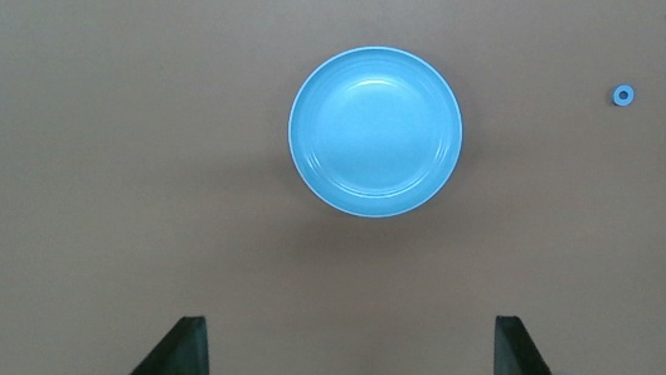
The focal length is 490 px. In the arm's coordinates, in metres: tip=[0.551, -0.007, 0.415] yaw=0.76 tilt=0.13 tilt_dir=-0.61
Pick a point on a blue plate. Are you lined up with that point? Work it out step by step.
Blue plate: at (375, 132)
Where the gripper would land: (364, 121)
Gap right in the image ≈ 0.012 m
Gap up in the image ≈ -0.013 m
Image right, in the arm's axes = (cos(yaw), sin(yaw)) = (cos(0.76), sin(0.76)) = (0.725, 0.689)
Image up, in the arm's axes = (-sin(yaw), cos(yaw)) = (-0.689, 0.725)
Move = gap right × image right + gap up × image up = 0.012 × (0.725, 0.689) + (-0.013) × (-0.689, 0.725) = (0.018, -0.001) m
Goal = tip + move = (0.551, -0.007) + (0.018, -0.001) = (0.569, -0.008) m
Length of the move = √(0.018² + (-0.001)²) = 0.018 m
Lined up (within 0.02 m)? 0.018 < 0.02, so yes
